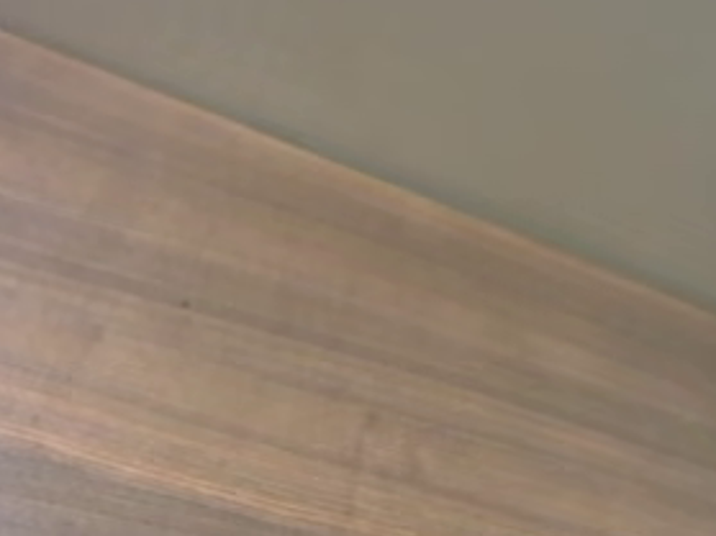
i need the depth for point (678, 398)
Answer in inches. 26.0
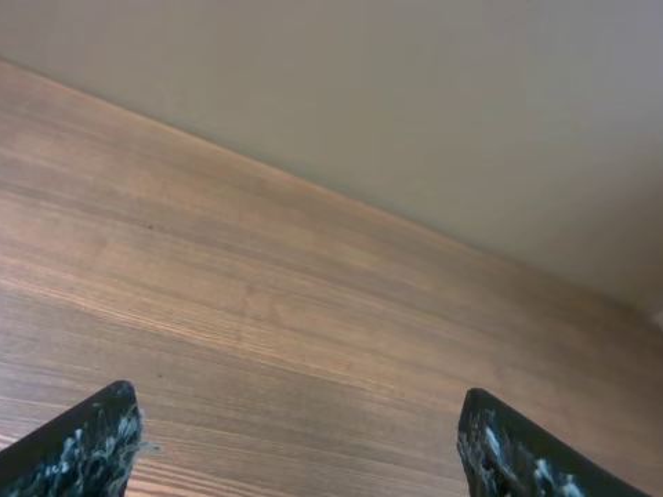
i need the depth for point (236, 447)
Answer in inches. 14.9
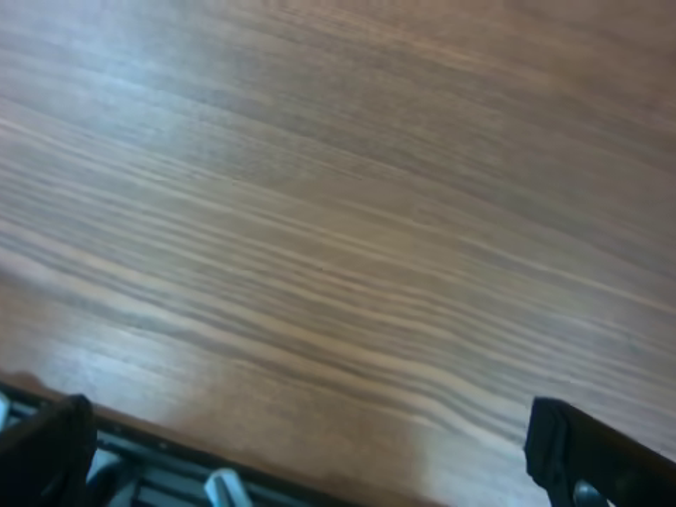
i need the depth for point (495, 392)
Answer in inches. 14.2
